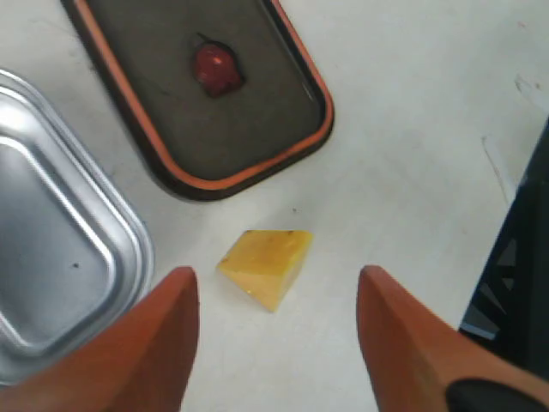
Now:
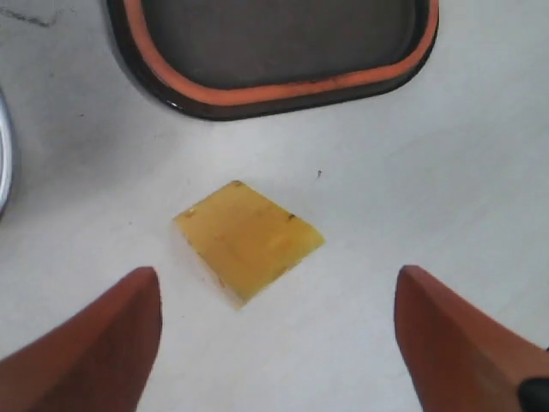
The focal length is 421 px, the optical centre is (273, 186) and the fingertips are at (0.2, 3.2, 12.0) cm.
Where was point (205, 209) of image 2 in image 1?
[235, 252]
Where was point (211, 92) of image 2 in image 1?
[217, 182]
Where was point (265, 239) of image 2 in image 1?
[279, 248]
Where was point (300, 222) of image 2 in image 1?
[297, 231]
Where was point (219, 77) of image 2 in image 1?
[219, 172]
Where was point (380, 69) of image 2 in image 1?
[309, 137]
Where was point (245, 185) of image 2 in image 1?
[254, 230]
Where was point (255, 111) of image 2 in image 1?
[244, 185]
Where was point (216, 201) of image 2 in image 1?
[240, 244]
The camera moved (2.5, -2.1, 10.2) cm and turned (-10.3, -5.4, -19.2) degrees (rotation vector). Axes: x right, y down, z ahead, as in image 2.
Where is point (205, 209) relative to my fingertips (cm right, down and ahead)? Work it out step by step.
Match in image 1: (235, 252)
Lens distortion: small
With the camera's turn undone = (235, 252) rotated by (10.3, 5.4, 19.2) degrees = (268, 168)
Shift in x = 268 − 205 = 63 px
Pixels from centre = 268 − 273 = -5 px
Depth = (focal length × move right − pixels from centre × move ahead) / shift = (421 × 2.5 − (-5) × 10.2) / 63 = (1052.5 − (-51)) / 63 = 1103.5 / 63 = 17.5 cm
Right of the camera = (x − centre x) × depth / focal length = (205 − 273) × 17.5 / 421 = -2.8 cm
Down from the camera = (y − centre y) × depth / focal length = (209 − 186) × 17.5 / 421 = 1.0 cm
Offset = (right, down, depth) − fingertips = (-2.8, 1.0, 17.5) − (0.2, 3.2, 12.0) = (-3.0, -2.2, 5.5) cm
Between the fingers? no
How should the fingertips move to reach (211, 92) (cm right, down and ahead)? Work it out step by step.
Match in image 1: (217, 182)
Lens distortion: small
With the camera's turn undone = (217, 182) rotated by (10.3, 5.4, 19.2) degrees = (273, 95)
Shift in x = 273 − 211 = 62 px
Pixels from centre = 273 − 273 = 0 px
Depth = (focal length × move right − pixels from centre × move ahead) / shift = (421 × 2.5 − 0 × 10.2) / 62 = (1052.5 − 0) / 62 = 1052.5 / 62 = 17.0 cm
Right of the camera = (x − centre x) × depth / focal length = (211 − 273) × 17.0 / 421 = -2.5 cm
Down from the camera = (y − centre y) × depth / focal length = (92 − 186) × 17.0 / 421 = -3.8 cm
Offset = (right, down, depth) − fingertips = (-2.5, -3.8, 17.0) − (0.2, 3.2, 12.0) = (-2.7, -7.0, 5.0) cm
Between the fingers? no
